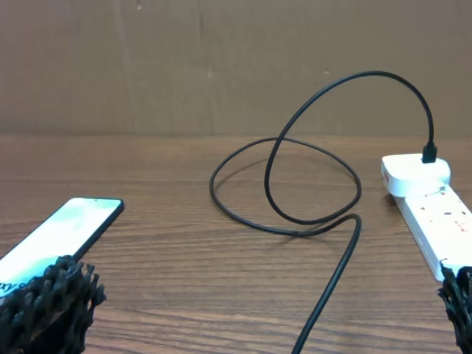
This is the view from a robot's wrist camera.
> How far left or right of the fingertips is the phone at x=69, y=232 (centimetres)? Tell me briefly.
22.9 centimetres left to line up with the phone at x=69, y=232.
> What's the left-right separation from the fingertips to the white plug block at x=455, y=243 (centimetres)? Tell me briefly.
For the white plug block at x=455, y=243: 16.4 centimetres right.
> Depth estimate for the phone at x=69, y=232, please. In centimetres, please. Tell me briefly.
Depth: 39.6 centimetres.
> What distance separates the white plug block at x=455, y=243 from the camera (centimetres)? Tell me briefly.
It's 33.5 centimetres away.
